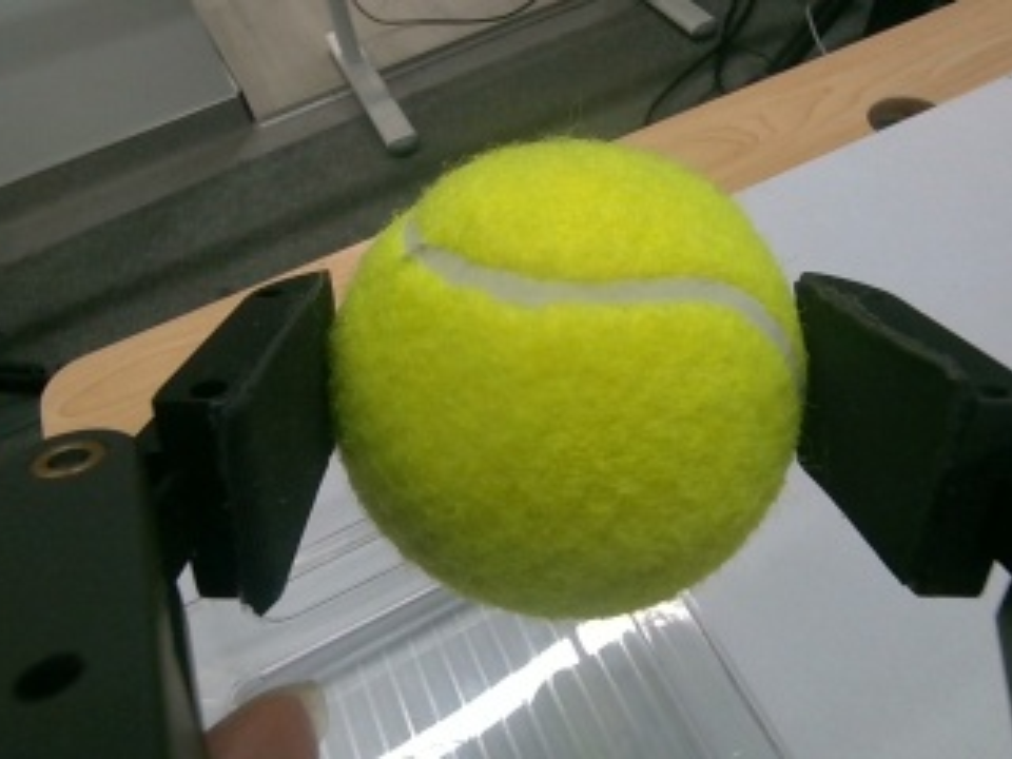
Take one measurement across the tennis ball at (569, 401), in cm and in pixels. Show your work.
True span ≈ 5.6 cm
Edge pixels: (569, 137), (569, 618)
Apparent span = 618 - 137 = 481 px
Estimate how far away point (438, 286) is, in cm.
6.8
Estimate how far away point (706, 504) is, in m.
0.071
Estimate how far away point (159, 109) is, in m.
1.608
